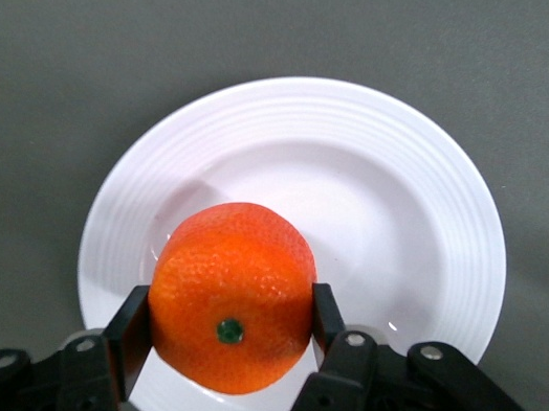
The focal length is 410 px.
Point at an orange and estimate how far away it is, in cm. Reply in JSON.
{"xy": [232, 294], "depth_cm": 13.4}
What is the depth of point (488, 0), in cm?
21.2
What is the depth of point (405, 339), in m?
0.24
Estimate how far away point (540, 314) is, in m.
0.25
